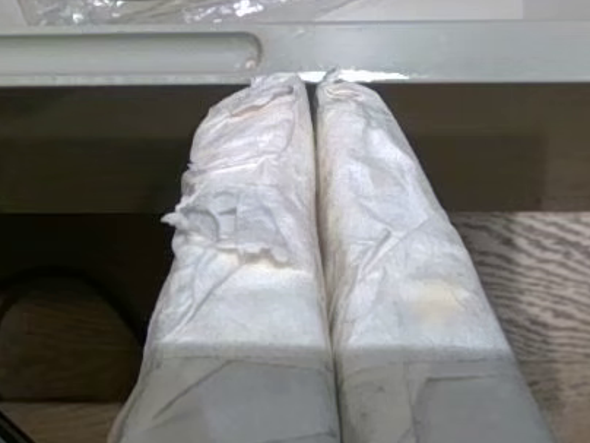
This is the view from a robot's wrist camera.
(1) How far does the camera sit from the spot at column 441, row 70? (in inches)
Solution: 10.0 inches
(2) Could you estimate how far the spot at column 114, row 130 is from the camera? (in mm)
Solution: 297 millimetres
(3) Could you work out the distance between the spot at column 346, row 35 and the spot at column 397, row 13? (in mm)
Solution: 224 millimetres
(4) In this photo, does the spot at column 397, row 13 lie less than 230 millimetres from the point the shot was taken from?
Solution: No
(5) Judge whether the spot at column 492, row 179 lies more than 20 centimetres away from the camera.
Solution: Yes
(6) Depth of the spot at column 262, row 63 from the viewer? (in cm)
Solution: 25.5 centimetres
